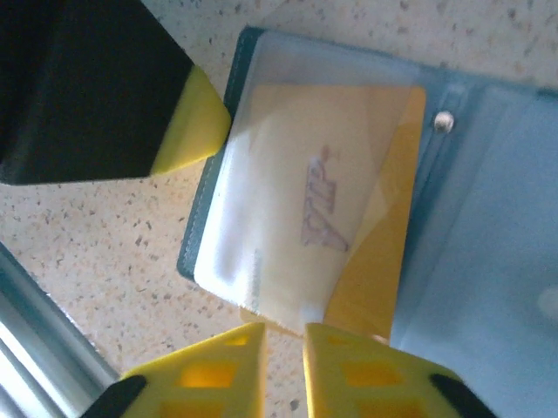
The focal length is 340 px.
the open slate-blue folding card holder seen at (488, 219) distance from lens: 10.6 centimeters.
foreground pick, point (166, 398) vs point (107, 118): Point (166, 398).
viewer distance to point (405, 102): 10.4 centimeters.
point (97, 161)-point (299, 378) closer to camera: Point (97, 161).
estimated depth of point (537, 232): 10.1 centimeters.
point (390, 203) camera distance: 10.5 centimeters.
